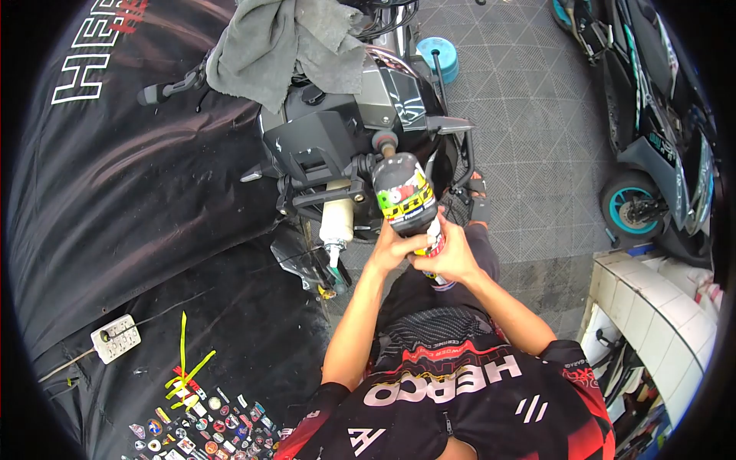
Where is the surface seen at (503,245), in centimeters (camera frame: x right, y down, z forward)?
(81.2, 9.1, 126.7)

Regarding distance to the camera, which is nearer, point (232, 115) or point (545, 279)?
point (232, 115)

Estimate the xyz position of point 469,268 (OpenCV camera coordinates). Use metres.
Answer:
(0.166, 0.063, 0.364)

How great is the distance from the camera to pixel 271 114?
0.43 meters

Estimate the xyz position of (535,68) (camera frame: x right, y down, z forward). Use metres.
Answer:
(1.058, -1.033, 0.949)

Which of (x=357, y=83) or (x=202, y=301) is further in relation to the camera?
(x=202, y=301)

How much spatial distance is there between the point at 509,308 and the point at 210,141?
1231 mm

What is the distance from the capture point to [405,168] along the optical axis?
0.29 metres

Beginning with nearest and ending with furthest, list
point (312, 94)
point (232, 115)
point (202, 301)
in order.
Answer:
point (312, 94)
point (202, 301)
point (232, 115)

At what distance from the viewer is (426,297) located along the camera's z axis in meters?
0.55

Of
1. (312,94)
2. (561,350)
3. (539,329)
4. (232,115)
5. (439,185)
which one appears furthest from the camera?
(232,115)

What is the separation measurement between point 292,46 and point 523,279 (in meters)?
1.60

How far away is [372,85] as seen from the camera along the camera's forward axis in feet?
1.21

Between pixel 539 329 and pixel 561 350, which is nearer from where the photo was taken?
pixel 561 350

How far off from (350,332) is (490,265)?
446 millimetres

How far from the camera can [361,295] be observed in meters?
0.39

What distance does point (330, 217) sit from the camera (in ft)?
1.41

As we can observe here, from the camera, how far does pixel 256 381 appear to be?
3.398 feet

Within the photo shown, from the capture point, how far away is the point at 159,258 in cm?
62.4

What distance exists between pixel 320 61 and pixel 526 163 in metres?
1.27

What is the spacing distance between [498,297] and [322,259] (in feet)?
4.44

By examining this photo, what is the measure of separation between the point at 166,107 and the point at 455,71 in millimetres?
1530

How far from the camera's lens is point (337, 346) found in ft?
1.25
